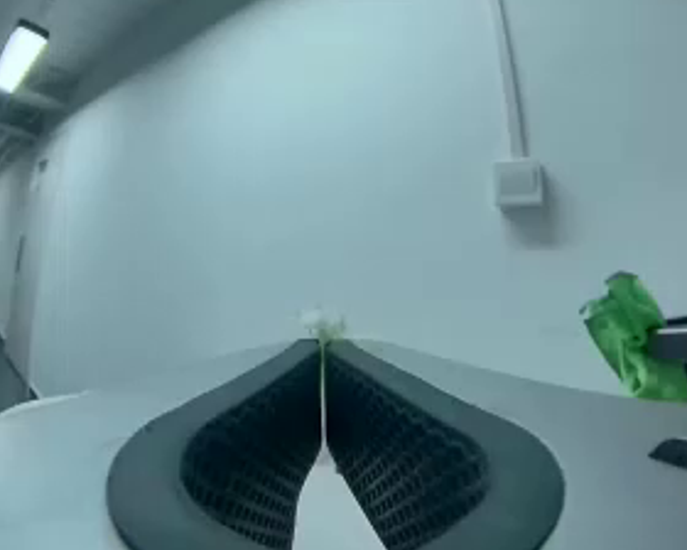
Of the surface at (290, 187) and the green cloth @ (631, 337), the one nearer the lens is the green cloth @ (631, 337).
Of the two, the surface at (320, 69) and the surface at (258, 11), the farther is the surface at (258, 11).
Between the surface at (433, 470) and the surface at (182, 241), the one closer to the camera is the surface at (433, 470).
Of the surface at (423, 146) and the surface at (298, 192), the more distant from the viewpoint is the surface at (298, 192).
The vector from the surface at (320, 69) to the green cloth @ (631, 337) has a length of 98.6 centimetres.
